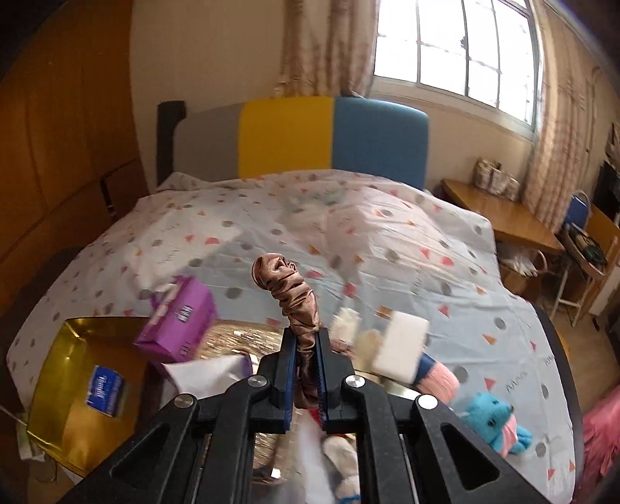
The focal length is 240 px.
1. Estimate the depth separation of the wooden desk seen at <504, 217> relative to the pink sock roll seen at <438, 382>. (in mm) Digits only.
423
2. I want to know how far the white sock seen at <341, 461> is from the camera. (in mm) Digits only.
204
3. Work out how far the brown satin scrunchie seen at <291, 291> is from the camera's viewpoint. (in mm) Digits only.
103
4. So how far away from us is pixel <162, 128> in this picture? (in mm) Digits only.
918
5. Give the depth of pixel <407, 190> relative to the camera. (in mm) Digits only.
657
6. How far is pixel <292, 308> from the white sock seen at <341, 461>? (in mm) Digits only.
229
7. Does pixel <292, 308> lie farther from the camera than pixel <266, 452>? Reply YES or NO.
NO
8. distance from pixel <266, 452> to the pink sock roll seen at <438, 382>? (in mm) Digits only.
231
